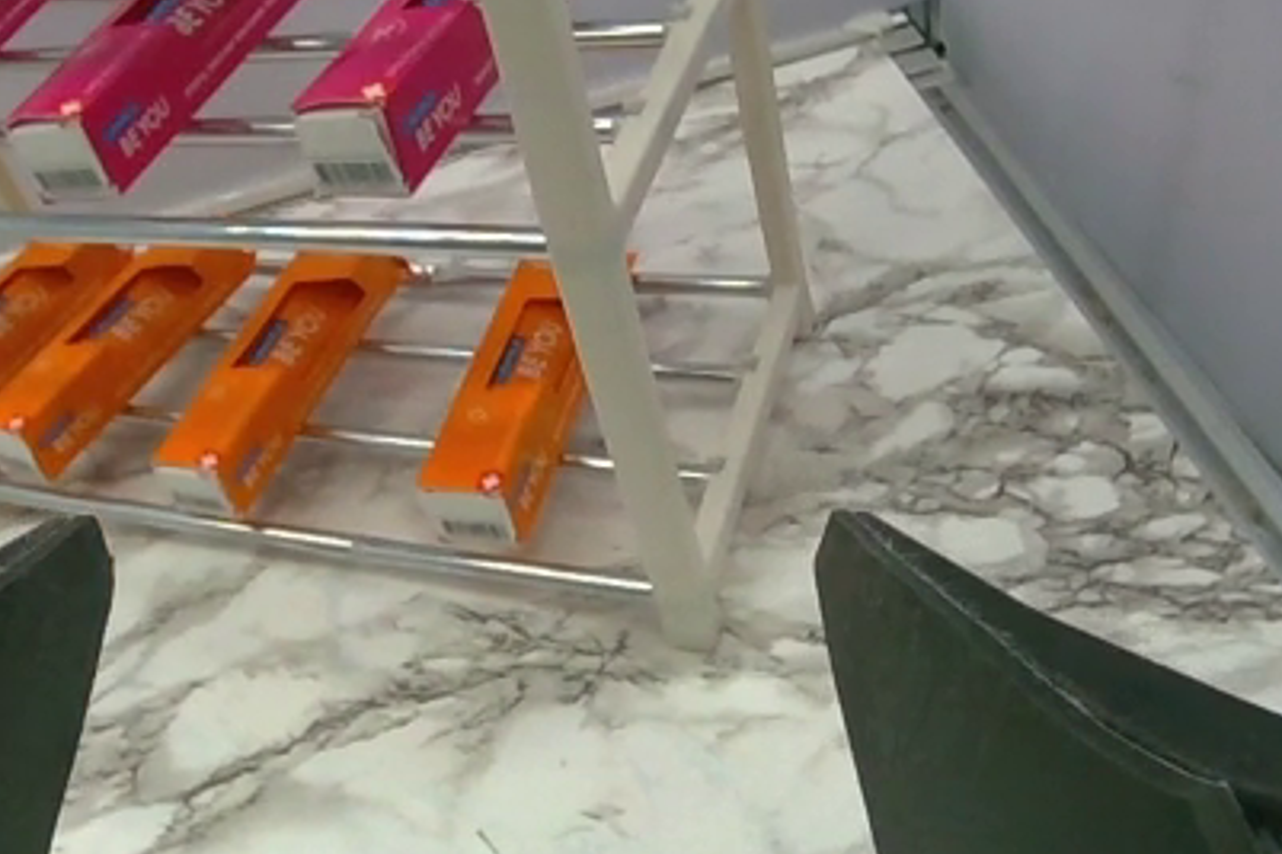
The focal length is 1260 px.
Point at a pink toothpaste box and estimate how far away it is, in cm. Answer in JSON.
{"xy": [97, 123], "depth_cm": 41.1}
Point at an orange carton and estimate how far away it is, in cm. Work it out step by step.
Pixel: (225, 449)
Edge pixels: (233, 346), (319, 402)
Apparent size = √((319 - 233)² + (402 - 346)²) = 103 px
Real size ≈ 4.6 cm
Distance from the camera = focal length · real size / apparent size = 1260 · 4.6 / 103 = 56.3 cm
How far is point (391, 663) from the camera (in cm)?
50.2
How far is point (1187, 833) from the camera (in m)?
0.07
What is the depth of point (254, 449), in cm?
53.9
